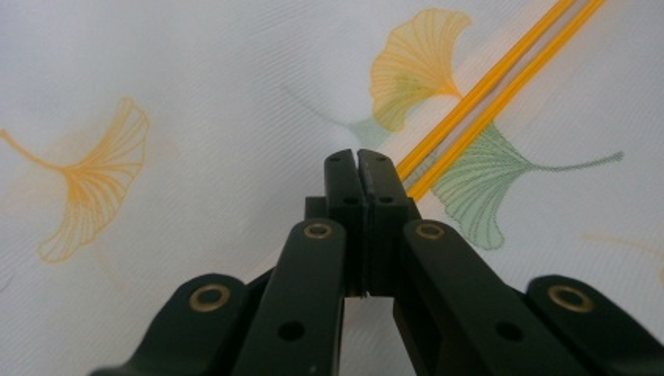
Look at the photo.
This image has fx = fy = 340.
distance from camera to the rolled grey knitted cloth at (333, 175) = not in the image
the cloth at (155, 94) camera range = 122mm
